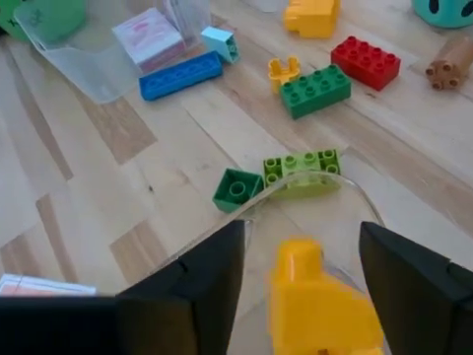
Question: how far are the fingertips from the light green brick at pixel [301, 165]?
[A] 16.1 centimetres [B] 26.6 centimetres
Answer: [A] 16.1 centimetres

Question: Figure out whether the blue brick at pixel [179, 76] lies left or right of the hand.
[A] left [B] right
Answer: [A] left

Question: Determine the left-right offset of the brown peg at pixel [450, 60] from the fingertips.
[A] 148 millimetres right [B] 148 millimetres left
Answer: [A] 148 millimetres right

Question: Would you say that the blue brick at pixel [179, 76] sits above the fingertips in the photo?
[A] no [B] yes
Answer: [B] yes

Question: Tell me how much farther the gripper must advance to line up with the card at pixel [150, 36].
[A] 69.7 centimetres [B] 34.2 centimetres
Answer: [B] 34.2 centimetres

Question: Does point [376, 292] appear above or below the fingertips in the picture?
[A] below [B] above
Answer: [A] below

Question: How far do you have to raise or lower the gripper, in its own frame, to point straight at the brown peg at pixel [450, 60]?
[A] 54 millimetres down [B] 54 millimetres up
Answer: [B] 54 millimetres up

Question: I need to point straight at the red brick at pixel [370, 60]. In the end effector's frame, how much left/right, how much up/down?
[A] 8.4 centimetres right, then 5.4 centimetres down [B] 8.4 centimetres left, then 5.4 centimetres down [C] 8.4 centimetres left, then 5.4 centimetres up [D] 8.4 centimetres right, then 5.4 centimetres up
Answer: [D] 8.4 centimetres right, then 5.4 centimetres up

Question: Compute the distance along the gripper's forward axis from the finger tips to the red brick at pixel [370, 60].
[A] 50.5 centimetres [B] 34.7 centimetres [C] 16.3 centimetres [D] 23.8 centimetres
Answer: [D] 23.8 centimetres

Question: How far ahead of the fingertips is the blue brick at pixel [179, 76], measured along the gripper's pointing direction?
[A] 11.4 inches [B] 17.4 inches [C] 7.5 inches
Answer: [A] 11.4 inches

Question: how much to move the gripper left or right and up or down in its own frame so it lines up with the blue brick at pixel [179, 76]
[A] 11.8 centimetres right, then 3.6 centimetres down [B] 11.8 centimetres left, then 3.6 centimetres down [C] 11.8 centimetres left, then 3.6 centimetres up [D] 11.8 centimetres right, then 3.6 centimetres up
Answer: [C] 11.8 centimetres left, then 3.6 centimetres up

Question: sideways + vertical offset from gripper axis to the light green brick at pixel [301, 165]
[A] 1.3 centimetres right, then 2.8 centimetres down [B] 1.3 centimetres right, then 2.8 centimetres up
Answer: [A] 1.3 centimetres right, then 2.8 centimetres down

